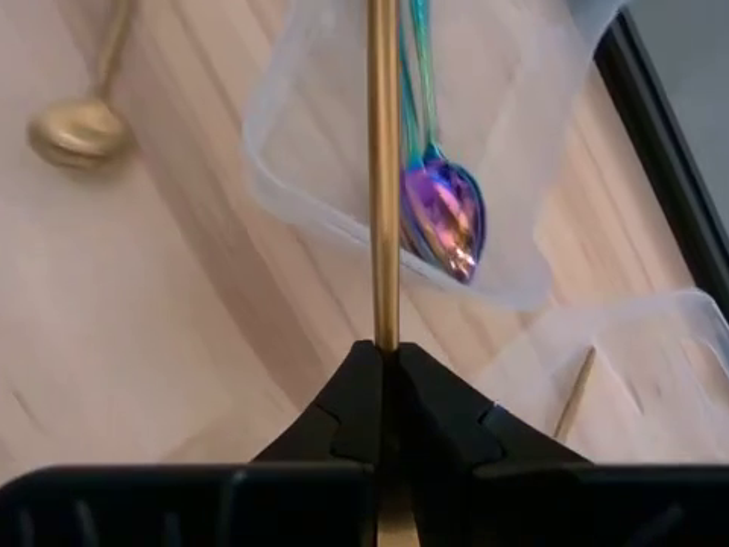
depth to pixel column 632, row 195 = 32.8 cm.
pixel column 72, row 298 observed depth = 21.9 cm.
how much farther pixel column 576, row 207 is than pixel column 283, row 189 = 6.0 cm.
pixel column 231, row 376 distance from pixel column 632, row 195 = 27.6 cm.
